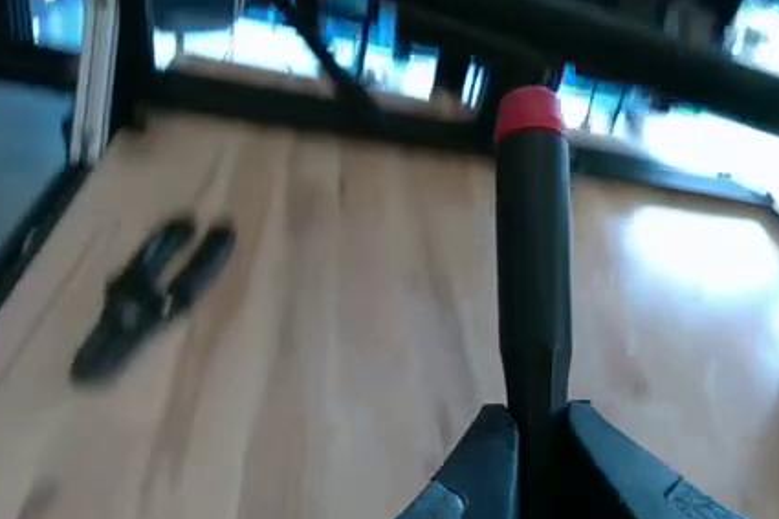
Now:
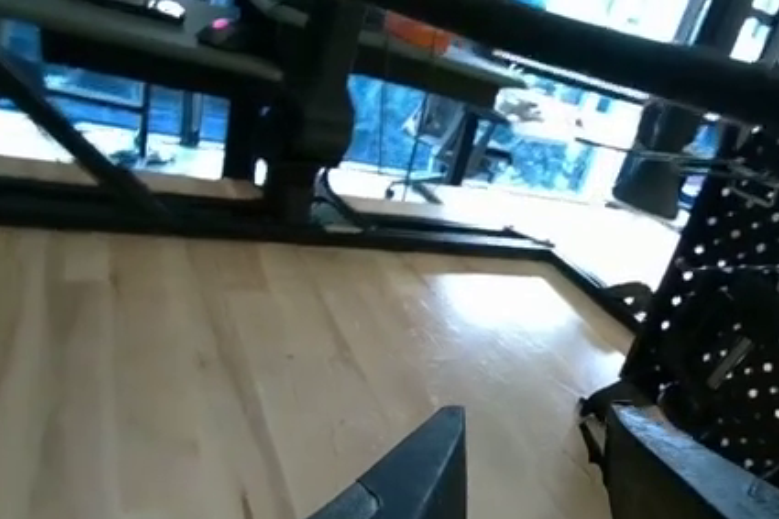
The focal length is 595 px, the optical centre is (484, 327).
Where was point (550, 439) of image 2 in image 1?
[754, 400]
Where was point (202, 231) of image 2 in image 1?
[419, 144]
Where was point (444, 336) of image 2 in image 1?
[646, 277]
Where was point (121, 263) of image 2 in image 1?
[349, 164]
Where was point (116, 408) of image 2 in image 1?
[339, 305]
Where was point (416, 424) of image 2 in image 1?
[611, 365]
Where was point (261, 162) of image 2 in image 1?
[480, 76]
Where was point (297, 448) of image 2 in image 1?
[494, 370]
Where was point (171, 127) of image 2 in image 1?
[387, 37]
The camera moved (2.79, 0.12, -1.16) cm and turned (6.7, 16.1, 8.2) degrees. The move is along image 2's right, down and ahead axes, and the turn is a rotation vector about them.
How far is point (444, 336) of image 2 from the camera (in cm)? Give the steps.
Same point in image 1: (646, 277)
Lens distortion: small
Without the rotation = (646, 277) rotated by (-6.7, -16.1, -8.2) degrees = (472, 337)
Parallax in x = 472 - 444 = 28 px
Pixels from centre = 472 - 484 = -12 px
Depth = (focal length * move right - pixels from centre * move ahead) / parallax = (595 * 2.79 - (-12) * (-1.16)) / 28 = (1660.05 - 13.92) / 28 = 1646.13 / 28 = 58.8 cm
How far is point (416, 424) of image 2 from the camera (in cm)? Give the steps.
Same point in image 1: (611, 365)
Lens distortion: small
Without the rotation = (611, 365) rotated by (-6.7, -16.1, -8.2) degrees = (452, 428)
Parallax in x = 452 - 416 = 36 px
Pixels from centre = 452 - 484 = -32 px
Depth = (focal length * move right - pixels from centre * move ahead) / parallax = (595 * 2.79 - (-32) * (-1.16)) / 36 = (1660.05 - 37.12) / 36 = 1622.93 / 36 = 45.1 cm
